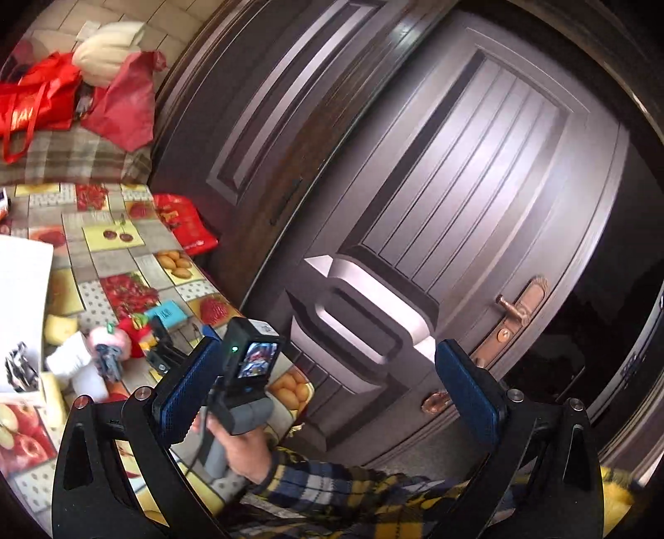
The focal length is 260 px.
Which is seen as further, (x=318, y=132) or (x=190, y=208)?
(x=190, y=208)

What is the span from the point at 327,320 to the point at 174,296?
1.618ft

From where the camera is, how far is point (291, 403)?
1.459 feet

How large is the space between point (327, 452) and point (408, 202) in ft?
3.411

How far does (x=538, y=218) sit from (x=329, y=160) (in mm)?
603

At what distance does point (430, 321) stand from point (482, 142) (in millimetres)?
540

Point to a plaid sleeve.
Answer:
(311, 485)

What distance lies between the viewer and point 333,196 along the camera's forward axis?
720 mm

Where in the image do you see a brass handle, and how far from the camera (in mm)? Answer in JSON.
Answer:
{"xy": [519, 307], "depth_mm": 572}

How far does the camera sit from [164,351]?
228 millimetres

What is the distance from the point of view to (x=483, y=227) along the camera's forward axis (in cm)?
59.4

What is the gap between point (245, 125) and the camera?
795mm

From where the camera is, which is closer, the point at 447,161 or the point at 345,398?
the point at 447,161

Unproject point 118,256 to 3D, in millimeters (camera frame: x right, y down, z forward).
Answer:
(-463, -32, 420)

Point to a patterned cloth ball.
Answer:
[19, 365]

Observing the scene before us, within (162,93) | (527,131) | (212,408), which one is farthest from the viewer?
(162,93)

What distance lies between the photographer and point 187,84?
0.662 meters

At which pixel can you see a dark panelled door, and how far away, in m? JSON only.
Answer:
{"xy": [477, 187], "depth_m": 0.580}

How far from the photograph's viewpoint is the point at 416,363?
0.735 m

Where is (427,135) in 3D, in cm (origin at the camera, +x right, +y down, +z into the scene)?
(27.3, -37.7, 59.9)

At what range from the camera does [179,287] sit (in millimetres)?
492
